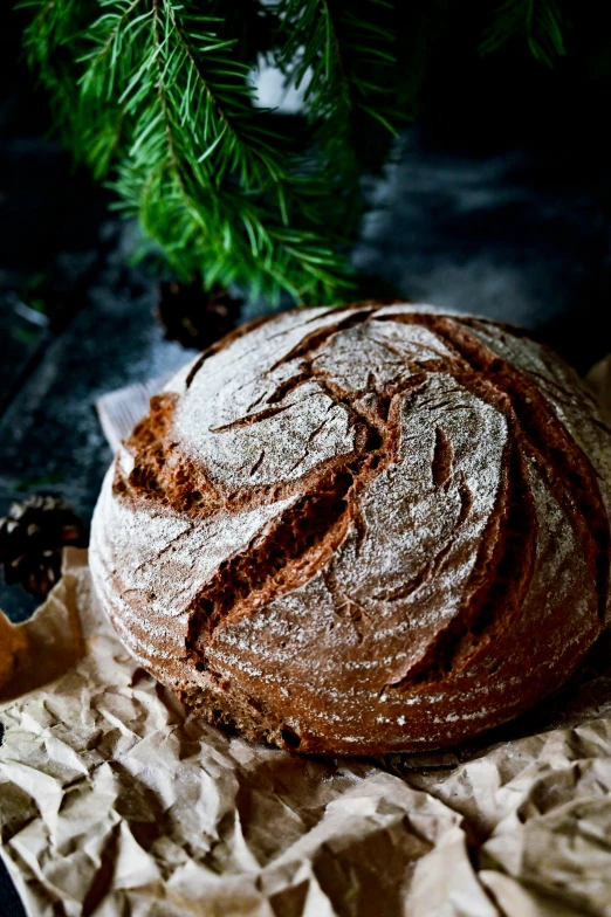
Between the small pine cone at pixel <196, 314> and the point at <46, 669>, the one that comes first in depth is the point at <46, 669>.
Seen from the camera, the point at <439, 532> lies at a depth of 487 millimetres.
The camera is separated from the point at <337, 391> by 521 millimetres.
The point at <41, 229> lies at roughly 742 millimetres from the camera.
The real-world distance between the small pine cone at pixel <196, 314> and the point at <439, 532> is approximately 231 millimetres.
